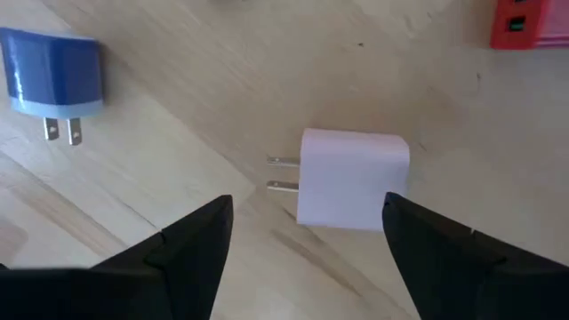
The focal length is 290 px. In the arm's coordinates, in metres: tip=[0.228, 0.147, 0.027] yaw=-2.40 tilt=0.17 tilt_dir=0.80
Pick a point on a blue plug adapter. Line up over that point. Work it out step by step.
Blue plug adapter: pixel (54, 64)
Spot straight below the gripper: (313, 195)
Gap right in the picture ≈ -0.105 m
Gap up in the picture ≈ 0.051 m
Picture right, in the arm's axes = (cos(yaw), sin(yaw)) = (cos(-2.40), sin(-2.40)) = (-0.737, -0.675)
Picture up, in the arm's axes = (-sin(yaw), cos(yaw)) = (0.675, -0.737)
Move = gap right × picture right + gap up × picture up = -0.105 × (-0.737, -0.675) + 0.051 × (0.675, -0.737) = (0.112, 0.033) m
New position = tip + move = (0.228, 0.147) + (0.112, 0.033) = (0.340, 0.180) m
Distance to move = √(0.112² + 0.033²) = 0.117 m
Already lined up (within 0.02 m)? 0.117 ≥ 0.02, so no
